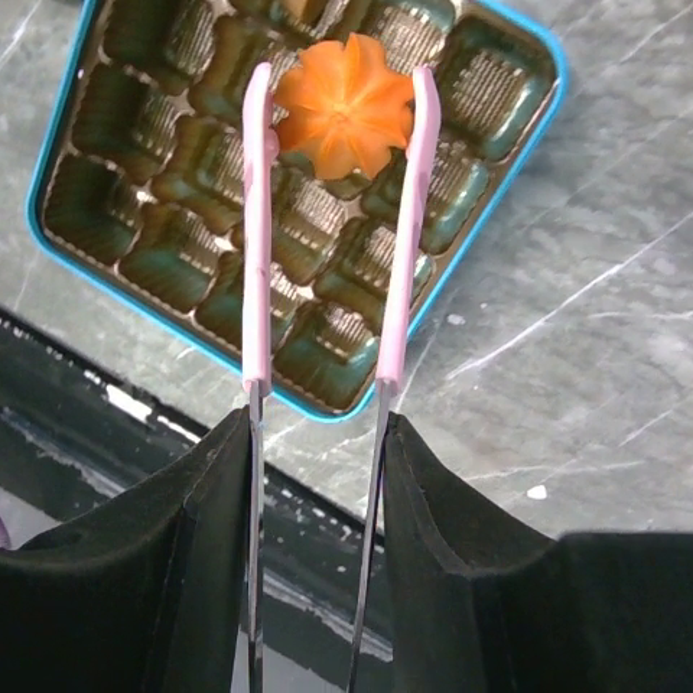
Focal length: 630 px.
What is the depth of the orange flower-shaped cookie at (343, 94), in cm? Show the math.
Physical span: about 3.7 cm
Endpoints: (342, 44), (347, 174)
Apparent span = sqrt((347 - 342)^2 + (174 - 44)^2) = 130 px
Distance = focal length * physical span / apparent span = 630 * 3.7 / 130 = 17.9 cm
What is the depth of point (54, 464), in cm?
40.6
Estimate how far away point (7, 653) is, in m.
0.045
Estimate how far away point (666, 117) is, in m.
0.267
